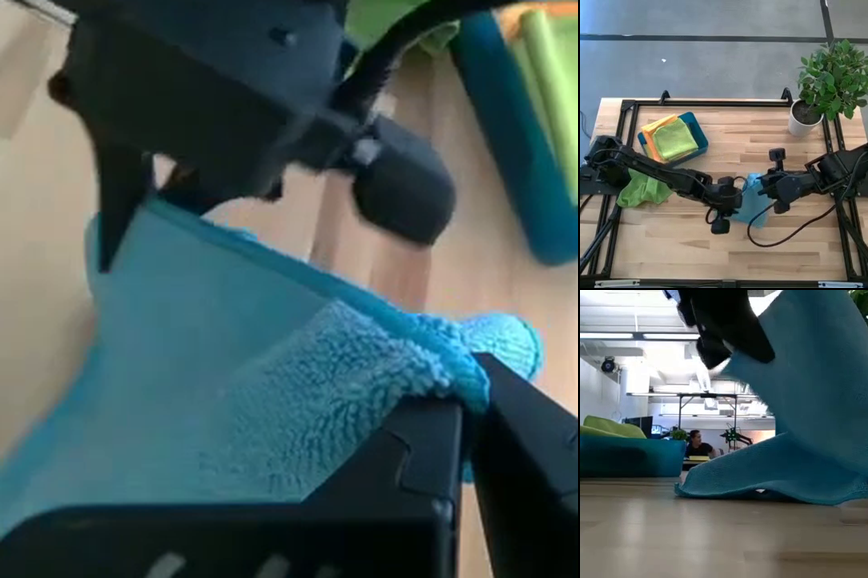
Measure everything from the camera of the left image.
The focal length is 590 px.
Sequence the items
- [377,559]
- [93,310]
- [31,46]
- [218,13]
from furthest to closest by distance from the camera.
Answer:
[31,46] > [93,310] > [218,13] > [377,559]

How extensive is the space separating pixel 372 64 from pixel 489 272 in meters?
0.29

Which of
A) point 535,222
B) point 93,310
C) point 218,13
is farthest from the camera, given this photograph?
point 535,222

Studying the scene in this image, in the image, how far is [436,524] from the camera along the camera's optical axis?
1.34 inches

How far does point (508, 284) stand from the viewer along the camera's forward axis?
0.43 metres

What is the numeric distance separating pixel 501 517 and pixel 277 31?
0.461 ft

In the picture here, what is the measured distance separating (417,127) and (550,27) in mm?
126

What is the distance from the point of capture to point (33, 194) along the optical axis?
368 millimetres

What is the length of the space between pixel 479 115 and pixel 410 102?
2.48 inches

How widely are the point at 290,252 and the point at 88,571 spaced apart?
36.0 centimetres

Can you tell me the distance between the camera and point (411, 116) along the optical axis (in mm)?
458

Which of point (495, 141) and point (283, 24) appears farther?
point (495, 141)

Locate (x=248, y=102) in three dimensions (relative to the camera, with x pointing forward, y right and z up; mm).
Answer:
(160, -10, 49)

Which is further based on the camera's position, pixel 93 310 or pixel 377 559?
pixel 93 310

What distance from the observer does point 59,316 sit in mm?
351

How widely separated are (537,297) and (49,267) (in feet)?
1.09

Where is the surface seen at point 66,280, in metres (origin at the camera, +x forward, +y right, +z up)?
(0.358, -0.121, 0.005)

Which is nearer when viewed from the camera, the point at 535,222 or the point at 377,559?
the point at 377,559

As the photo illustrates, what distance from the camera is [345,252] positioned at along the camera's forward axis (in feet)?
1.33

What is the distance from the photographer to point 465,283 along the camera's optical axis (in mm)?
423

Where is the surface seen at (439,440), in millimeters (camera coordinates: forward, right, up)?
(69, 18, -18)

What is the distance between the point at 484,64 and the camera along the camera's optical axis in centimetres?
45.0

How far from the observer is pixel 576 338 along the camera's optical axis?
0.43 m
